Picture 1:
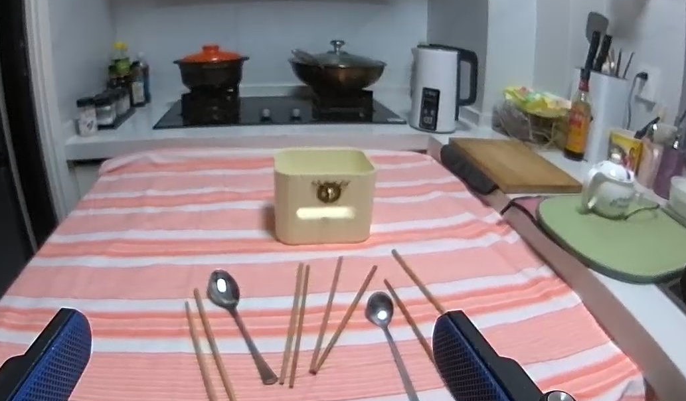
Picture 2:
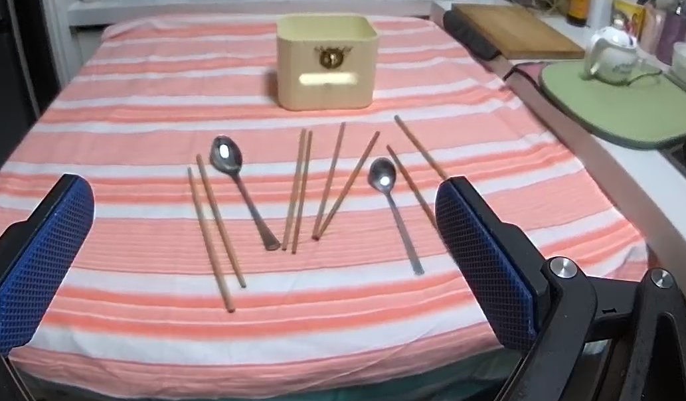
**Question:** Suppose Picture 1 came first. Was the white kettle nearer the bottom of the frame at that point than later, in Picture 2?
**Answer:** Yes.

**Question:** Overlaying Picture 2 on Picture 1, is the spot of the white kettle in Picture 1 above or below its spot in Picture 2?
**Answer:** Below.

